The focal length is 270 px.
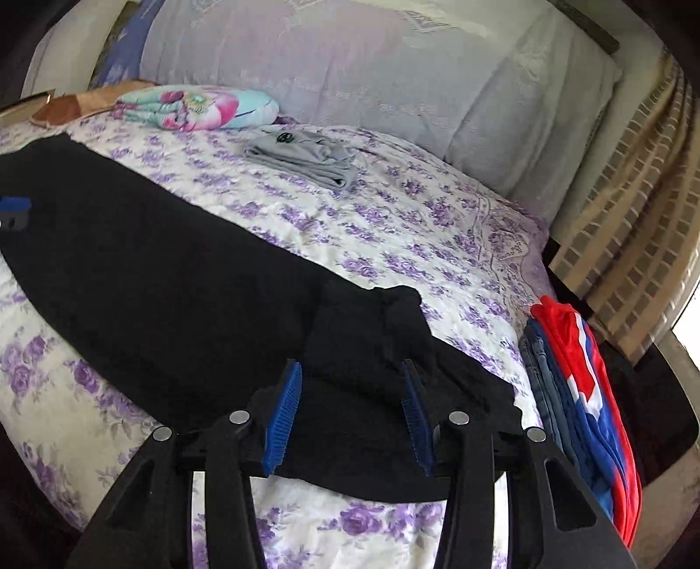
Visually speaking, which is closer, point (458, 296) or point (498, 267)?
point (458, 296)

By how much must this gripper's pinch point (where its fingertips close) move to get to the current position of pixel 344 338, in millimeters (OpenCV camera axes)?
(-6, -11, 44)

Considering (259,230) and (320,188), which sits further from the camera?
(320,188)

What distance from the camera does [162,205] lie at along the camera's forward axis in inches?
7.58

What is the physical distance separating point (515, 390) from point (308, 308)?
0.21 metres

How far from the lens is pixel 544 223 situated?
0.69m

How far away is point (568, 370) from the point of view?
0.24m

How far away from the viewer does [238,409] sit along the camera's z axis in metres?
0.11

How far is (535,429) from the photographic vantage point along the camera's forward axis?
63mm

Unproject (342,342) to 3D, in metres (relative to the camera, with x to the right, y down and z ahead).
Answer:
(-0.006, 0.028, 0.171)

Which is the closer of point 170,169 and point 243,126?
point 170,169

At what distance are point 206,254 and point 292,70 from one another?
2.958 feet

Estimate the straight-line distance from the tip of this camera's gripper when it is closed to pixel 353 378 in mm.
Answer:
23

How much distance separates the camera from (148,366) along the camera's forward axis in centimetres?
9.7

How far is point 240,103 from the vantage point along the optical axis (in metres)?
0.58

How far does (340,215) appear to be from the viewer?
413 millimetres

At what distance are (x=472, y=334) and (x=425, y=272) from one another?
12.7 cm

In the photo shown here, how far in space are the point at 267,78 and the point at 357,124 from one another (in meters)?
0.39

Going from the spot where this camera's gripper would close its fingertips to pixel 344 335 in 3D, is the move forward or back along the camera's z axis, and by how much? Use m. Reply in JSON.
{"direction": "forward", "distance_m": 0.048}

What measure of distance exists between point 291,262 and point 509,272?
22.04 inches

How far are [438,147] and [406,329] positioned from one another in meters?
0.74

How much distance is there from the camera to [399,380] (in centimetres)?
15.8

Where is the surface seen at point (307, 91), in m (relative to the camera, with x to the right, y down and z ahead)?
(-0.153, -0.707, 0.713)

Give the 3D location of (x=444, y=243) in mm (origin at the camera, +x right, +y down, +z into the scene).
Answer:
(202, -120, 556)

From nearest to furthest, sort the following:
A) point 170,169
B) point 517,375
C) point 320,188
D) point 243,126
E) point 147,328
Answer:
1. point 147,328
2. point 517,375
3. point 170,169
4. point 320,188
5. point 243,126

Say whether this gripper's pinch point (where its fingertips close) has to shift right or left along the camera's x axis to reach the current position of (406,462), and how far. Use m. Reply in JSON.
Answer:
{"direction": "right", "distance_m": 0.028}

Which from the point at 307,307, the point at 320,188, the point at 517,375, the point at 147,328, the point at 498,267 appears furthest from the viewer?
the point at 498,267
